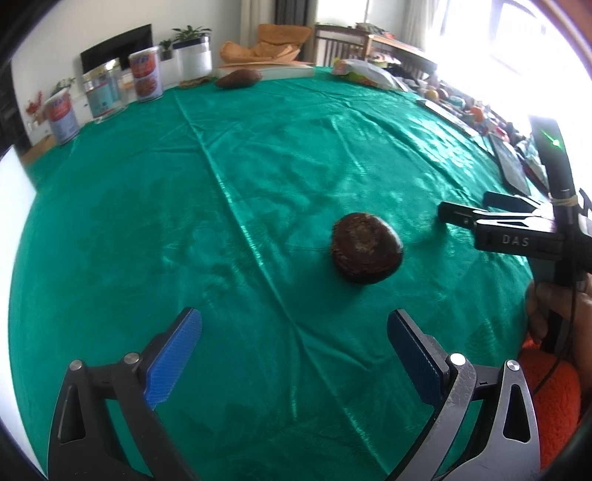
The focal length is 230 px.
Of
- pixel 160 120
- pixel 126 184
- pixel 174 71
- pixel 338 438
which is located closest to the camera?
pixel 338 438

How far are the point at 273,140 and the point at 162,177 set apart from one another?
0.118 meters

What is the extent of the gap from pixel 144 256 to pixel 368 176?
0.195m

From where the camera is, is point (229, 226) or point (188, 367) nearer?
point (188, 367)

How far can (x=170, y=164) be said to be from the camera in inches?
7.53

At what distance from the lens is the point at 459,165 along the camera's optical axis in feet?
0.795

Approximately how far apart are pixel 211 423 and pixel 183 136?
0.274m

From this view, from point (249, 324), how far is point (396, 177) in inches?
7.39

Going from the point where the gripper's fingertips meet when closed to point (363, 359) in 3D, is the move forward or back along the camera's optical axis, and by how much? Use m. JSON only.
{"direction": "back", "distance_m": 0.025}

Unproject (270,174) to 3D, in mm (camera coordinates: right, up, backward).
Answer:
(-20, 60, -186)

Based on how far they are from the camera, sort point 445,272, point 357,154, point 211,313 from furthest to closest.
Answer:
point 357,154 > point 445,272 > point 211,313

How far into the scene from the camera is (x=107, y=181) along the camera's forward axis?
177mm

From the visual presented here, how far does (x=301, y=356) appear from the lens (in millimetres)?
106

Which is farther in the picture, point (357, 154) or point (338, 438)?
point (357, 154)

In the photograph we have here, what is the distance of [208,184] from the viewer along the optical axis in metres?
0.175

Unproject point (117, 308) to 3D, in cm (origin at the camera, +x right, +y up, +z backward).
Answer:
(-11.1, -4.0, -10.8)

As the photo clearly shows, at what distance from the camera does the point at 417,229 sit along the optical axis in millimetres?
162

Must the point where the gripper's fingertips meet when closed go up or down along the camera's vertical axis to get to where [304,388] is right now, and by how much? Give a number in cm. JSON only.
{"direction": "down", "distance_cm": 3.6}

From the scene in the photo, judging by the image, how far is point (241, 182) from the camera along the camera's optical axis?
17.8 centimetres

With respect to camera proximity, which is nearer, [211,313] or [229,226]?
[211,313]

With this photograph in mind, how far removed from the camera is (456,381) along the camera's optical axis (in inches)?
2.01

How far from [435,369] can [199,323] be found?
11.0cm

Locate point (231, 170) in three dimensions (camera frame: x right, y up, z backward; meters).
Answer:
(-0.054, 0.065, -0.187)

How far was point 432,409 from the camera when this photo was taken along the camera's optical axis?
0.282 ft

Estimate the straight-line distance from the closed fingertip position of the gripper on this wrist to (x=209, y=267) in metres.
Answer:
0.055

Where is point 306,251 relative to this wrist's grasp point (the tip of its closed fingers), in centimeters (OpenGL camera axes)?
(0.8, 3.1, -1.3)

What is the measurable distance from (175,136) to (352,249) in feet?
0.796
